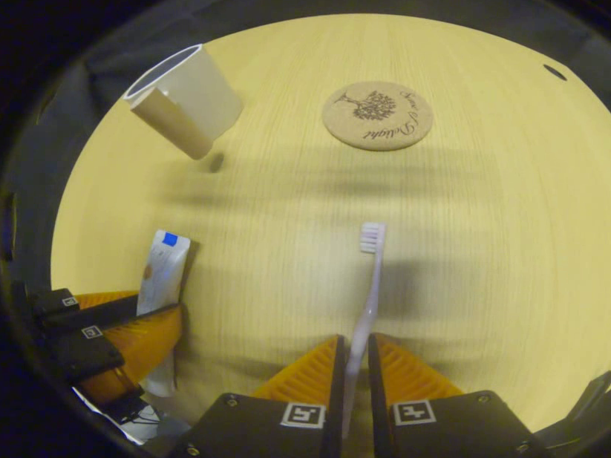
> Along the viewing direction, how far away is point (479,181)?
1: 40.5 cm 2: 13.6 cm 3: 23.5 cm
2
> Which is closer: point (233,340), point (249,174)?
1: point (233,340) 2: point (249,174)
1
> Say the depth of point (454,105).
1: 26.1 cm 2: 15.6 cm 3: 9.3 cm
2
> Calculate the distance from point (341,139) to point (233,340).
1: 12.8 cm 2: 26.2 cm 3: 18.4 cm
3
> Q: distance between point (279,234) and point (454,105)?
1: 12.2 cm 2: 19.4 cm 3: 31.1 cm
2
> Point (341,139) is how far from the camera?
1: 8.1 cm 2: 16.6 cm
2
